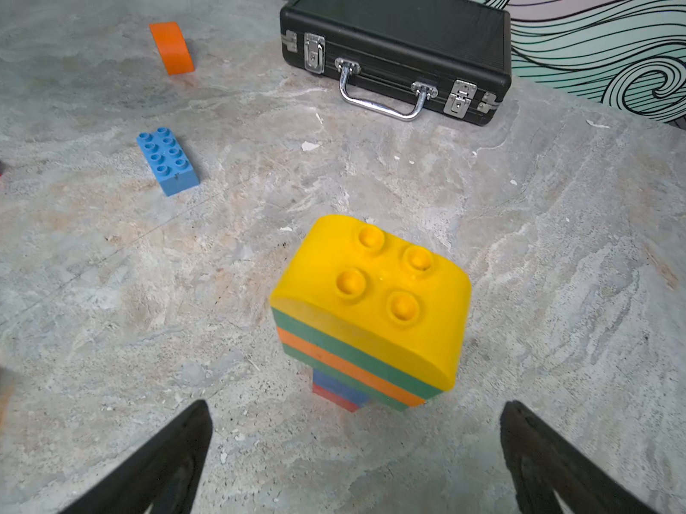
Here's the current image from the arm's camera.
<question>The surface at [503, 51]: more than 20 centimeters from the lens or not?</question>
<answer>Yes</answer>
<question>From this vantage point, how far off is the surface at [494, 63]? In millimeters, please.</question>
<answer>About 348 millimeters</answer>
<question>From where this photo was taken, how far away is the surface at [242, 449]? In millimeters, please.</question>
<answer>About 190 millimeters</answer>
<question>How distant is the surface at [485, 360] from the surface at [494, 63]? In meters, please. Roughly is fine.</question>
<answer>About 0.33 meters</answer>
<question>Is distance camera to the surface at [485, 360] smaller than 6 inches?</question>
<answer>No</answer>
